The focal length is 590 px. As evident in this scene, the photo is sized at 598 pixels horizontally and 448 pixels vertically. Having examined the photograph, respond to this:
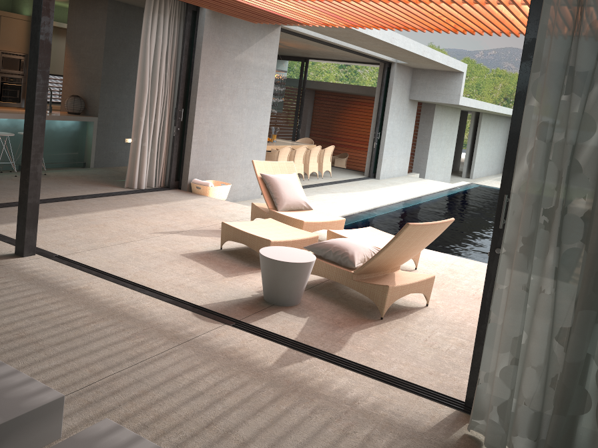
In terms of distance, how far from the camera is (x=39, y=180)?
16.7ft

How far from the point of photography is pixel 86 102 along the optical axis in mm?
10257

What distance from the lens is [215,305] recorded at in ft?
15.4

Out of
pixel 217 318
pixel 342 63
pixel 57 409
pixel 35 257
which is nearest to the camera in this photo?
pixel 57 409

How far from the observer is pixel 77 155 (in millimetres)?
10177

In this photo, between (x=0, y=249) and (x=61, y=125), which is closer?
(x=0, y=249)

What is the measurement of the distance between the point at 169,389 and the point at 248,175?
7.65 meters

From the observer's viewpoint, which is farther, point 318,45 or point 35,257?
point 318,45

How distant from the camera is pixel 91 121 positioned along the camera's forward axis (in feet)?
32.9

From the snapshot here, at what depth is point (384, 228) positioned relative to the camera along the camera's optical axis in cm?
1001

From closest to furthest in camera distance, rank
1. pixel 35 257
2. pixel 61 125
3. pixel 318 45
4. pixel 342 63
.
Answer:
pixel 35 257 < pixel 61 125 < pixel 318 45 < pixel 342 63

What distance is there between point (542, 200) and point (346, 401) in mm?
1543

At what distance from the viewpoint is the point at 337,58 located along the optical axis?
16862 millimetres

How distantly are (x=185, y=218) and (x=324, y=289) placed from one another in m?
2.72

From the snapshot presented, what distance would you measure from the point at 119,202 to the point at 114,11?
13.2 ft

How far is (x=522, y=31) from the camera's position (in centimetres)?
685

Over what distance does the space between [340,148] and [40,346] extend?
744 inches

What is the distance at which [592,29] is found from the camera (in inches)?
105

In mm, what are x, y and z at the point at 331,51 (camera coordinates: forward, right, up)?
(14675, 828, 4403)

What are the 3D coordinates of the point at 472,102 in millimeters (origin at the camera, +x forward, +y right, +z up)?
(17757, 5276, 3705)

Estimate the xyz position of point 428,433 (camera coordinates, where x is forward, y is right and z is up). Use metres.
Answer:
(3.24, 0.68, -1.09)

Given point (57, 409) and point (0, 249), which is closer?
point (57, 409)

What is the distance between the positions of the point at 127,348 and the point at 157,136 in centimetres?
575
